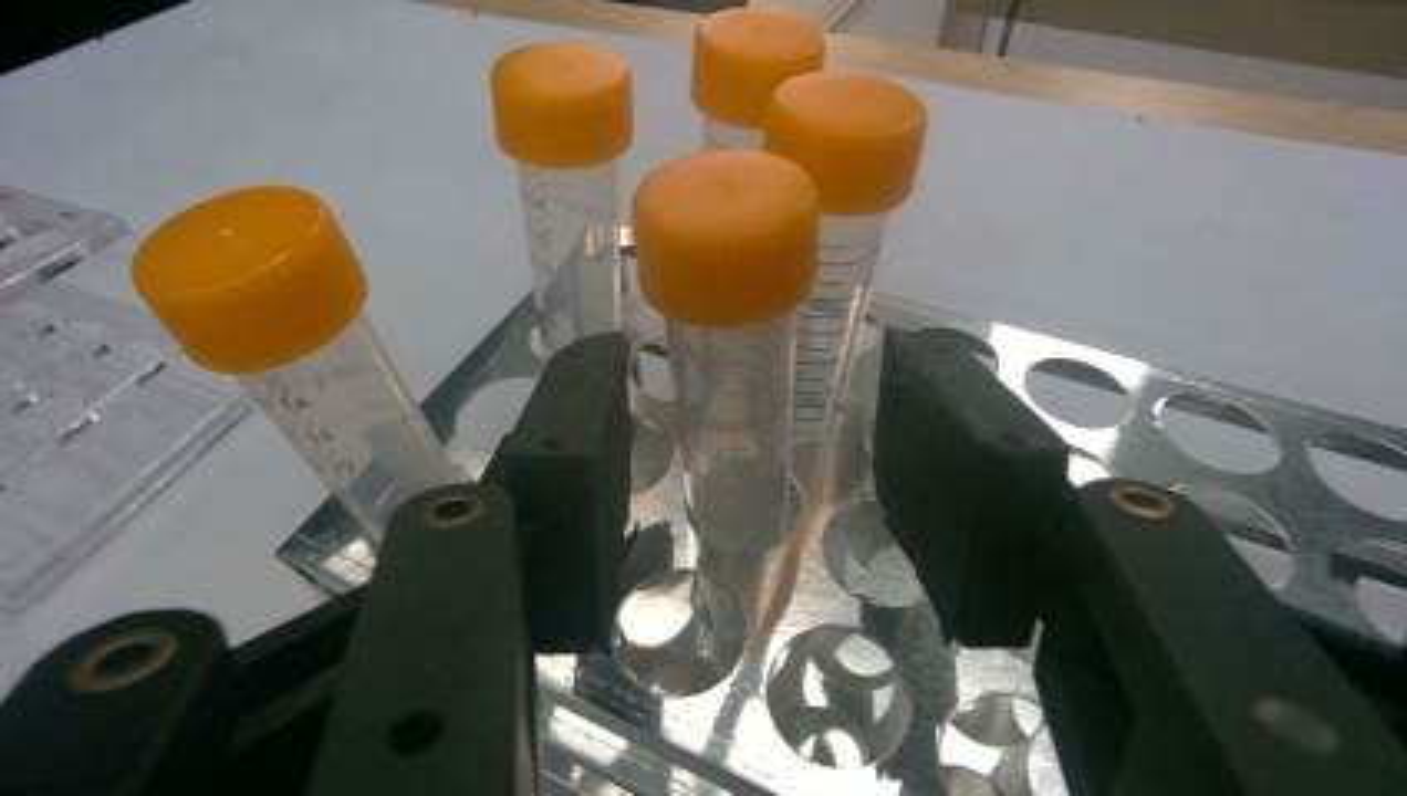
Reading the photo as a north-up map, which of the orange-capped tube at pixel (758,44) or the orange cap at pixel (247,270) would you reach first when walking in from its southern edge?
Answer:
the orange cap
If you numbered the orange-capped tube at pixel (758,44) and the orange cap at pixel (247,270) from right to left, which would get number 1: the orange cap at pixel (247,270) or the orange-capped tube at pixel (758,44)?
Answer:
the orange-capped tube
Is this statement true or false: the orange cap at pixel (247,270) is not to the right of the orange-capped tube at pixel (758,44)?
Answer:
true
